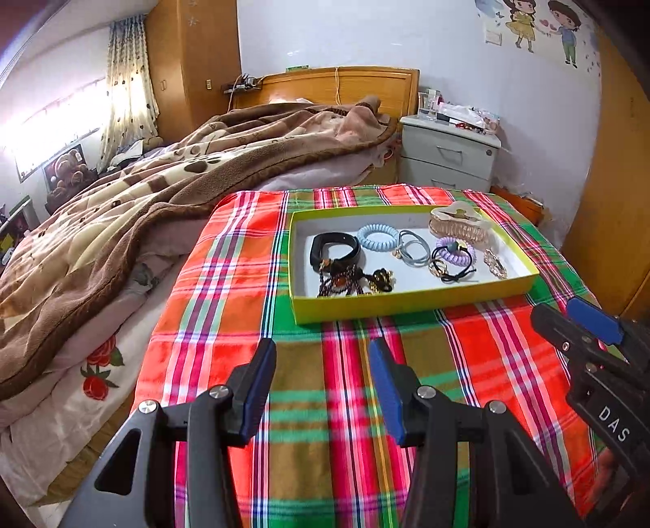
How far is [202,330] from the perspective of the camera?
21.1cm

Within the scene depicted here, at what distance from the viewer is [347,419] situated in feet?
0.511

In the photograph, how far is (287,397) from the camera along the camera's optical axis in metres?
0.169

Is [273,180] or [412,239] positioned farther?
[273,180]

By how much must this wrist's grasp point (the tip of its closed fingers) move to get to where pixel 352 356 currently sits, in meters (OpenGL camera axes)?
(0.025, -0.027, -0.062)

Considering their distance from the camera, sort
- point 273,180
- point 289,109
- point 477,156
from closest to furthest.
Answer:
point 273,180
point 477,156
point 289,109

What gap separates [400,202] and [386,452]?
0.346m

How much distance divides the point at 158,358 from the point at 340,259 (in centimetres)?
20.3

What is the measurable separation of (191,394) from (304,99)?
5.441 ft

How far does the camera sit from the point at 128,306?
13.57 inches

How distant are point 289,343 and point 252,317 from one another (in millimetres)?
47

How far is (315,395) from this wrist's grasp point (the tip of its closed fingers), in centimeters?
6.4

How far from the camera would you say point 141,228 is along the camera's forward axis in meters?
0.355

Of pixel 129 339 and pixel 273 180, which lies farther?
pixel 273 180

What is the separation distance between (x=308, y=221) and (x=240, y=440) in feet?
0.917

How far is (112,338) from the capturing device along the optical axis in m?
0.324

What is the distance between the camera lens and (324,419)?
0.514 feet

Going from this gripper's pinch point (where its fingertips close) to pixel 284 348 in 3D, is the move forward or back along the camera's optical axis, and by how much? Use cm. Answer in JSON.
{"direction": "forward", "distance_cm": 6.8}

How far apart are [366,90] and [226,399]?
150.4cm

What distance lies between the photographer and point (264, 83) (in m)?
1.383

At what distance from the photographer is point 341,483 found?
0.398ft

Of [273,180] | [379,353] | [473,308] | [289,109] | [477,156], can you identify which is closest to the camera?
[379,353]

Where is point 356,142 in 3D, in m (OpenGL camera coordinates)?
(0.111, 0.433, -0.704)

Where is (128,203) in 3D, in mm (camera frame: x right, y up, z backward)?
(-579, 228, -560)

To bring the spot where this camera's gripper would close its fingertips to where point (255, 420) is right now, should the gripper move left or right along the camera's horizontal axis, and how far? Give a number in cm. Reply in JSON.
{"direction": "left", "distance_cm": 2.3}

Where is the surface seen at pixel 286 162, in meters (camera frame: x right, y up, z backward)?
(-0.086, 0.289, -0.568)

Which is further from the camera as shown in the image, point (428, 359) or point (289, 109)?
point (289, 109)
